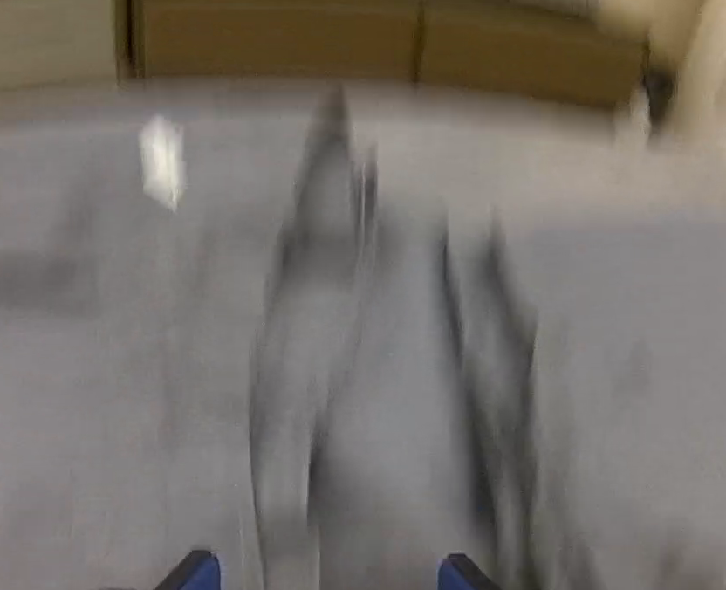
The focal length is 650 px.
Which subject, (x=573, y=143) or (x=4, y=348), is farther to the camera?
(x=573, y=143)

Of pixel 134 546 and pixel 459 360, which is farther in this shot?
pixel 459 360

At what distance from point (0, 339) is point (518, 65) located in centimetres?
132.1

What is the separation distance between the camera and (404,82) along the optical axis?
4.284 ft

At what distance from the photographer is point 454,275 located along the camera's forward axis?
0.242 meters

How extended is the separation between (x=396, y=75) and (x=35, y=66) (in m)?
0.716

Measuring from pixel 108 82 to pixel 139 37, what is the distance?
0.371 feet

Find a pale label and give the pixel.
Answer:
(161, 162)

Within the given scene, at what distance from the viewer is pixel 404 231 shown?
0.856 ft

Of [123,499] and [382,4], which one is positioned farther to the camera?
[382,4]

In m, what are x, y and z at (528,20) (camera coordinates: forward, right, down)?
(1.262, 0.343, -0.586)

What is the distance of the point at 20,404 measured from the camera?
17.3cm

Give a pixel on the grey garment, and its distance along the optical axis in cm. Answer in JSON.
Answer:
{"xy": [62, 421], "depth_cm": 17.1}

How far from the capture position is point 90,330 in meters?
0.199

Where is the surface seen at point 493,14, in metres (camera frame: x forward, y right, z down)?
(1.242, 0.266, -0.583)

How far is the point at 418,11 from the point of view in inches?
47.97

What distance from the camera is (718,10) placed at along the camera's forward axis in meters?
1.437

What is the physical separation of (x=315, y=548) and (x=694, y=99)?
1819 mm

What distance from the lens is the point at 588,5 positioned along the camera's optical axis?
1267 mm
